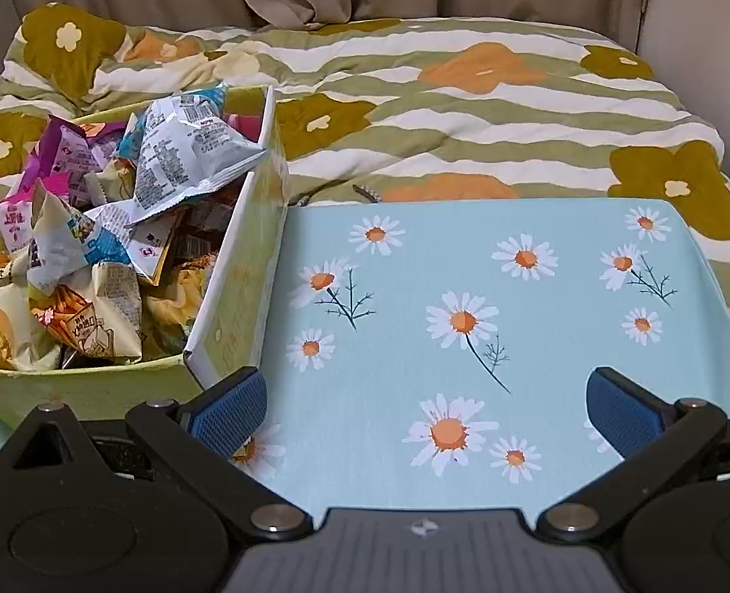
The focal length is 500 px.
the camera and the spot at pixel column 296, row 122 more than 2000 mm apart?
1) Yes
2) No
2
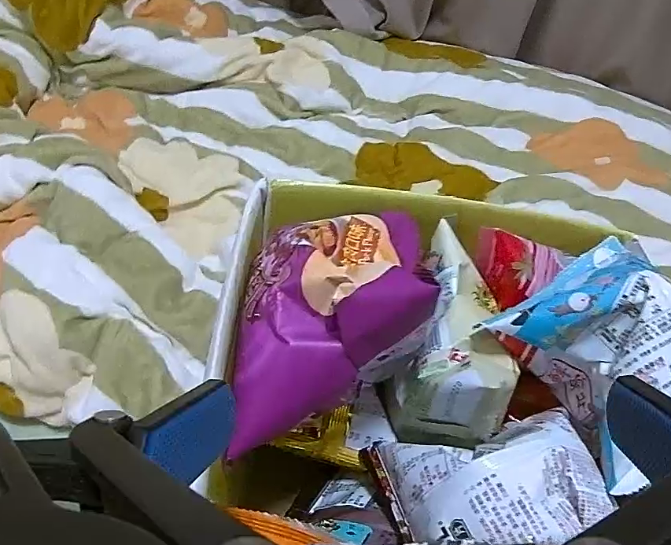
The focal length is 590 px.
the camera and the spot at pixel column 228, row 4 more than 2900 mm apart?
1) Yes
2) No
2
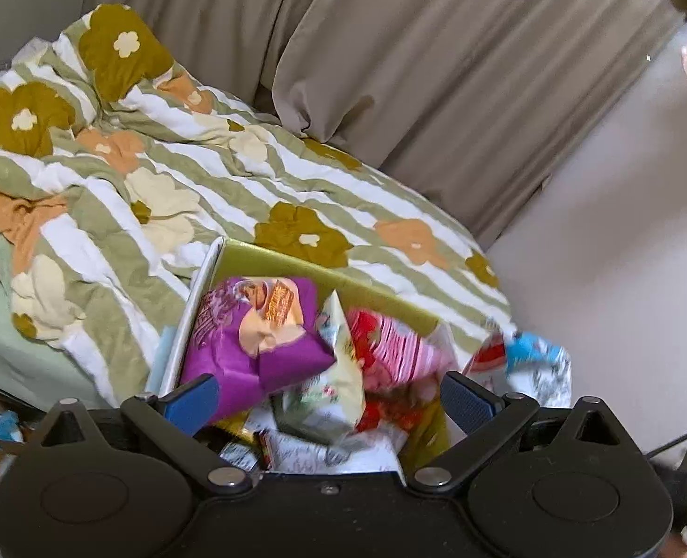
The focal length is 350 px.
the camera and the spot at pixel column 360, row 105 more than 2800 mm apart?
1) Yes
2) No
2
